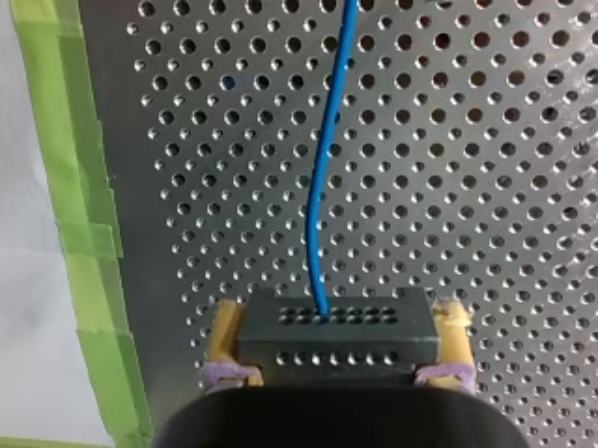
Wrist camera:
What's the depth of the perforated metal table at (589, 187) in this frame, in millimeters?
318 mm
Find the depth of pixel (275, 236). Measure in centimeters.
37.1 cm
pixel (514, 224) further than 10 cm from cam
yes
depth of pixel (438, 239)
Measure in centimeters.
35.0 cm
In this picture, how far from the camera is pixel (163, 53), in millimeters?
324 mm
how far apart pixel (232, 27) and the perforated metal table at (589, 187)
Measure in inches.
8.7 in
